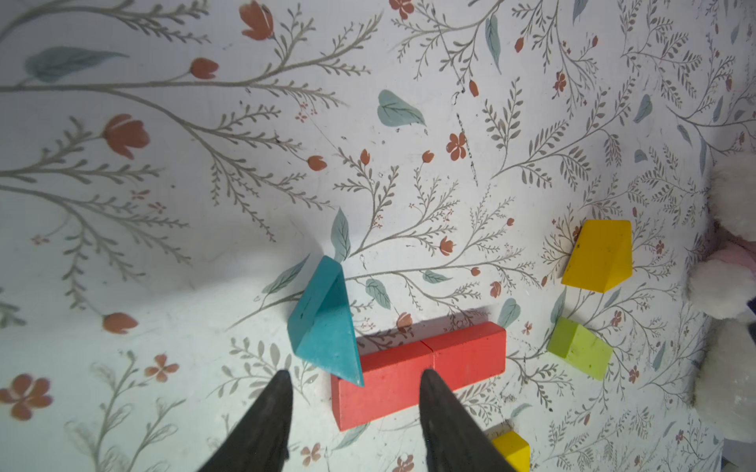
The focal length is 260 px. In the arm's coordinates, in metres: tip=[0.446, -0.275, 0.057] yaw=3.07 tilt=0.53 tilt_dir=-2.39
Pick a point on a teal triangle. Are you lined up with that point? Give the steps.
Teal triangle: pixel (321, 328)
Going straight down, the gripper lands at: (339, 349)
Gap right in the image ~ -0.008 m
Gap up in the image ~ 0.010 m
Image right, in the arm's axes = (cos(yaw), sin(yaw)) = (cos(3.07), sin(3.07)) = (-0.997, 0.072)
Image up, in the arm's axes = (-sin(yaw), cos(yaw)) = (-0.072, -0.997)
Move = gap right * image right + gap up * image up = -0.008 * (-0.997, 0.072) + 0.010 * (-0.072, -0.997) = (0.007, -0.011) m
Target = tip + move = (0.446, -0.275) + (0.007, -0.011) = (0.453, -0.286) m
Length of the move = sqrt(0.007**2 + (-0.011)**2) = 0.013 m
Lined up (within 0.02 m)? 0.013 < 0.02, so yes
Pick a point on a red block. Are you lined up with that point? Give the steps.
Red block: pixel (471, 349)
Going straight down, the gripper lands at: (339, 349)
Gap right in the image ~ 0.091 m
Gap up in the image ~ -0.025 m
Image right, in the arm's axes = (cos(yaw), sin(yaw)) = (cos(3.07), sin(3.07)) = (-0.997, 0.072)
Image up, in the arm's axes = (-sin(yaw), cos(yaw)) = (-0.072, -0.997)
Move = gap right * image right + gap up * image up = 0.091 * (-0.997, 0.072) + (-0.025) * (-0.072, -0.997) = (-0.089, 0.031) m
Target = tip + move = (0.446, -0.275) + (-0.089, 0.031) = (0.357, -0.244) m
Length of the move = sqrt((-0.089)**2 + 0.031**2) = 0.094 m
Lined up (within 0.02 m)? 0.094 >= 0.02, so no
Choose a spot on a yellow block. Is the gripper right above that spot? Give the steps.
Yellow block: pixel (599, 266)
Going straight down, the gripper lands at: (339, 349)
Gap right in the image ~ 0.203 m
Gap up in the image ~ 0.019 m
Image right, in the arm's axes = (cos(yaw), sin(yaw)) = (cos(3.07), sin(3.07)) = (-0.997, 0.072)
Image up, in the arm's axes = (-sin(yaw), cos(yaw)) = (-0.072, -0.997)
Move = gap right * image right + gap up * image up = 0.203 * (-0.997, 0.072) + 0.019 * (-0.072, -0.997) = (-0.204, -0.004) m
Target = tip + move = (0.446, -0.275) + (-0.204, -0.004) = (0.242, -0.279) m
Length of the move = sqrt((-0.204)**2 + (-0.004)**2) = 0.204 m
Lined up (within 0.02 m)? 0.204 >= 0.02, so no
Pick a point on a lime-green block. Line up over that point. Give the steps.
Lime-green block: pixel (576, 345)
Going straight down, the gripper lands at: (339, 349)
Gap right in the image ~ 0.199 m
Gap up in the image ~ -0.042 m
Image right, in the arm's axes = (cos(yaw), sin(yaw)) = (cos(3.07), sin(3.07)) = (-0.997, 0.072)
Image up, in the arm's axes = (-sin(yaw), cos(yaw)) = (-0.072, -0.997)
Move = gap right * image right + gap up * image up = 0.199 * (-0.997, 0.072) + (-0.042) * (-0.072, -0.997) = (-0.195, 0.056) m
Target = tip + move = (0.446, -0.275) + (-0.195, 0.056) = (0.251, -0.219) m
Length of the move = sqrt((-0.195)**2 + 0.056**2) = 0.203 m
Lined up already (within 0.02 m)? 0.203 >= 0.02, so no
